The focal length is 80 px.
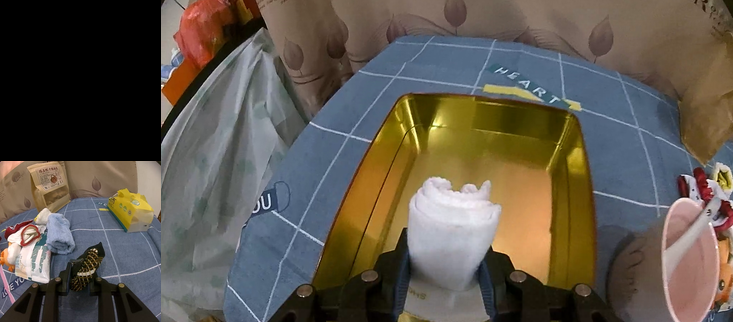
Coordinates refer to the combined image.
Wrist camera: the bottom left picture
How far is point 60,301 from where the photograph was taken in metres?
0.092

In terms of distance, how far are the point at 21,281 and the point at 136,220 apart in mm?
313

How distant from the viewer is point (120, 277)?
0.111 metres

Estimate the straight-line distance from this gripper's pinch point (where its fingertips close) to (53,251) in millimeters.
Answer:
58

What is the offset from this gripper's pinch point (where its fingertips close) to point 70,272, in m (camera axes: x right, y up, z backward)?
(-0.010, 0.004, 0.038)

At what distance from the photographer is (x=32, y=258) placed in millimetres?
117

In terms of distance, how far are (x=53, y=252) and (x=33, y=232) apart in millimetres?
62

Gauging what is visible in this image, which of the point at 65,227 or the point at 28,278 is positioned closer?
the point at 28,278

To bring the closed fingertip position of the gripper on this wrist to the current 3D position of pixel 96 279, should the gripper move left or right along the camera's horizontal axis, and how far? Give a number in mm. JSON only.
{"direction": "right", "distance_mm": 20}

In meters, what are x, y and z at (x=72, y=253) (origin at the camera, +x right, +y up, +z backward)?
(-0.015, -0.024, -0.155)

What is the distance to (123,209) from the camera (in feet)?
0.581

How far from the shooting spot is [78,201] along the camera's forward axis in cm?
34.2

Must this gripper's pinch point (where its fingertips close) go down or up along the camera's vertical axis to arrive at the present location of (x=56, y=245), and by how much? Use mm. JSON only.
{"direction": "up", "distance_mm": 34}

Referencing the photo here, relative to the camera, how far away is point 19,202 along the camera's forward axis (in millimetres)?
355

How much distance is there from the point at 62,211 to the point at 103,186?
0.282 metres

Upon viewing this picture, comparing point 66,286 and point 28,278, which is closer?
point 66,286

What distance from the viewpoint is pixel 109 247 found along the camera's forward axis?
158mm

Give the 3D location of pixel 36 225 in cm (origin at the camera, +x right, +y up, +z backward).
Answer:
(-14.3, 5.3, -21.7)

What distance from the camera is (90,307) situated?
0.271ft

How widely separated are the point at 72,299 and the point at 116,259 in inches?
4.28

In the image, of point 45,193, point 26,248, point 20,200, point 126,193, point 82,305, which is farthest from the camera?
point 20,200

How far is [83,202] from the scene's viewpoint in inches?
13.24

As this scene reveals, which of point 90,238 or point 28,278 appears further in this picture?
point 90,238

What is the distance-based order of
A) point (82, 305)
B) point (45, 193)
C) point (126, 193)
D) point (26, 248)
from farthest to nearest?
point (45, 193) → point (126, 193) → point (26, 248) → point (82, 305)

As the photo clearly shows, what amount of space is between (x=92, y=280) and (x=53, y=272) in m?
0.085

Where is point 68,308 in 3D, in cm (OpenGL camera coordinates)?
(-1.7, -10.4, -8.3)
